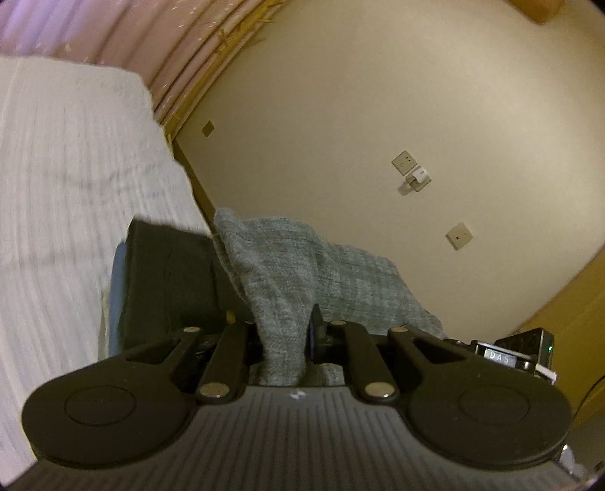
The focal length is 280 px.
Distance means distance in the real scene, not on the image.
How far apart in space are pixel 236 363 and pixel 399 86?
52.58 inches

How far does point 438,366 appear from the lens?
0.066 m

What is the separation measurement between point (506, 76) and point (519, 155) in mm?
379

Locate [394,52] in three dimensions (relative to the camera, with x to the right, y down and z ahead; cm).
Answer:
(44.4, -90.3, 104.3)

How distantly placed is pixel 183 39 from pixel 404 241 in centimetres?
142.5

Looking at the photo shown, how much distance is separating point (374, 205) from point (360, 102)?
19.06 inches

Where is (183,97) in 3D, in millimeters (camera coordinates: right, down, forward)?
(-635, -812, 1305)

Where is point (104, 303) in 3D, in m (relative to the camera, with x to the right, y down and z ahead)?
(-0.284, 0.085, 0.333)

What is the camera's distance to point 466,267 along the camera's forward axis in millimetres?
1067

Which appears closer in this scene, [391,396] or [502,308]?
[391,396]

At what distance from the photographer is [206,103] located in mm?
1463

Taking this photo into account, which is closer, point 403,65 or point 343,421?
point 343,421

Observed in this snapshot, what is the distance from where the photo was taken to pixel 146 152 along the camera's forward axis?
554 mm

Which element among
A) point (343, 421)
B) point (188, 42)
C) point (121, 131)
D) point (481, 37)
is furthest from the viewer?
point (188, 42)

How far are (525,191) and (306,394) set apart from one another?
4.310 ft

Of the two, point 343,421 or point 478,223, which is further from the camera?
point 478,223

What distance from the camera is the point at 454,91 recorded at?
975 millimetres

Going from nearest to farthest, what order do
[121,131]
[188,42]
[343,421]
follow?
1. [343,421]
2. [121,131]
3. [188,42]

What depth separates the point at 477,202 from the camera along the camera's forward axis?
3.334 ft

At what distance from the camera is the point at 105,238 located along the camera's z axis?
0.388 metres

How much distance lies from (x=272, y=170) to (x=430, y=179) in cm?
74.9

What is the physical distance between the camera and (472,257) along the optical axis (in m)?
1.052

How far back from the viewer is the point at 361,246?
1.247 m
